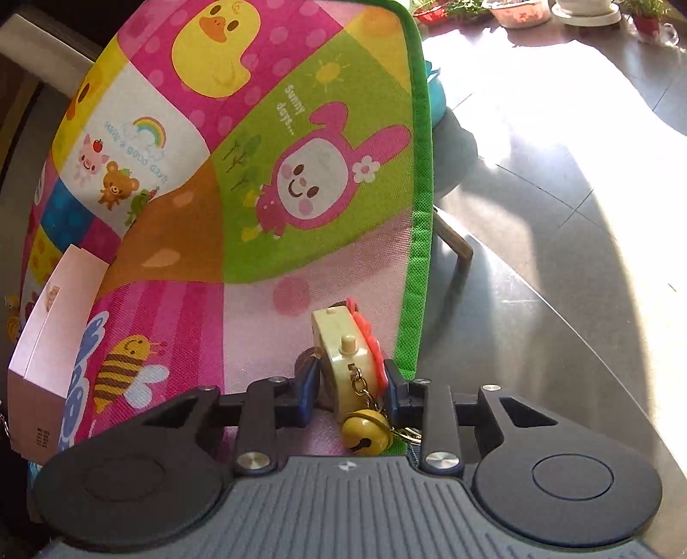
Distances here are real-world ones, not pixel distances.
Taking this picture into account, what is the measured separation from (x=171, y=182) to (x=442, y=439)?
42.2 centimetres

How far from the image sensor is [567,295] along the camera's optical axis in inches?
23.67

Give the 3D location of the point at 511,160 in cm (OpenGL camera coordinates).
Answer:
(54.0, 42.9, -89.6)

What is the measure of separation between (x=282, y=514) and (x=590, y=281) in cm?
78.4

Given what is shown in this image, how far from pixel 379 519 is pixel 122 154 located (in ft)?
1.54

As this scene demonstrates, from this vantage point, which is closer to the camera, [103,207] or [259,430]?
[259,430]

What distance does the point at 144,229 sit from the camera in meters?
0.27

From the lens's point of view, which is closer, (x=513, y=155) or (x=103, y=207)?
(x=103, y=207)

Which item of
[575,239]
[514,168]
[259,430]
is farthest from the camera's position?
[514,168]

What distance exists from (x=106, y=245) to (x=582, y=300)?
913mm

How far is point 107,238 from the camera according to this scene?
0.38 m

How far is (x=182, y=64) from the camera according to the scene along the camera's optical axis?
285 mm

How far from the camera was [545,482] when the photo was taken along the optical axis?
0.04m

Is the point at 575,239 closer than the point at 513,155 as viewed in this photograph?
Yes

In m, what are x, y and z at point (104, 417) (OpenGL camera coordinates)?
(-0.114, -0.060, -0.110)

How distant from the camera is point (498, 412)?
0.238ft

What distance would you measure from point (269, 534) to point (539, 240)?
0.86m

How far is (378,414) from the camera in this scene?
0.324ft

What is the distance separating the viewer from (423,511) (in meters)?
0.04

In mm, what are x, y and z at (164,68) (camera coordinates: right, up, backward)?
(-230, 279, -280)

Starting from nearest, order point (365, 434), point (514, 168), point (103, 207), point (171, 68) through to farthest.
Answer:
1. point (365, 434)
2. point (171, 68)
3. point (103, 207)
4. point (514, 168)

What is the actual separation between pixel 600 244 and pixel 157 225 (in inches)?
34.39

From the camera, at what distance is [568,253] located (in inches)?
25.34
